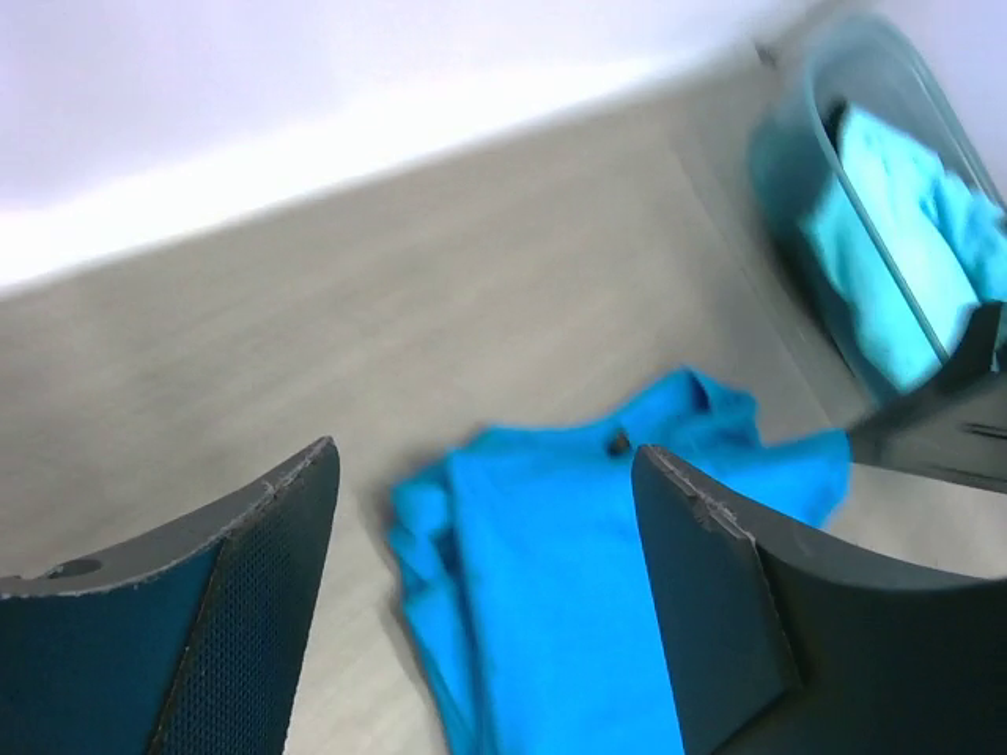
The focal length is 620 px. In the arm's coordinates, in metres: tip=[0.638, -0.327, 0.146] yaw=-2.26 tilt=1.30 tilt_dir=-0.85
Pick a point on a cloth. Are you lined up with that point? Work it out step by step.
Cloth: pixel (529, 606)
Spot straight below the gripper: (346, 521)
Gap right in the image ~ 0.066 m
Gap up in the image ~ -0.031 m
Image right, in the arm's axes = (cos(yaw), sin(yaw)) = (cos(-2.26), sin(-2.26)) = (-0.636, -0.772)
Image up, in the arm's axes = (-sin(yaw), cos(yaw)) = (0.772, -0.636)
Move = gap right * image right + gap up * image up = 0.066 * (-0.636, -0.772) + (-0.031) * (0.772, -0.636) = (-0.066, -0.031) m
Goal = tip + move = (0.638, -0.327) + (-0.066, -0.031) = (0.572, -0.358) m
Distance to move = sqrt((-0.066)**2 + (-0.031)**2) = 0.073 m
Lined up (within 0.02 m)? 0.073 >= 0.02, so no
